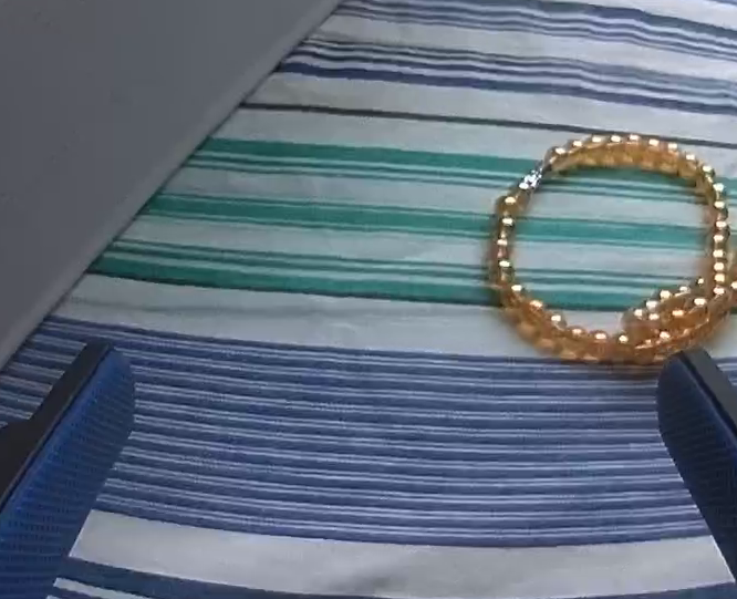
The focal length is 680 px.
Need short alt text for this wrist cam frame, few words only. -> Gold beaded loop on striped cloth
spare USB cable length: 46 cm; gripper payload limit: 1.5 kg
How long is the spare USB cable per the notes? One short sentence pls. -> The spare USB cable is 46 cm long.
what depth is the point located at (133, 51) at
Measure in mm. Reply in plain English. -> 147 mm or so.
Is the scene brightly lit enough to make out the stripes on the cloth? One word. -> Yes
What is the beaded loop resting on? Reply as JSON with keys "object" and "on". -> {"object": "beaded loop", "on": "striped cloth"}
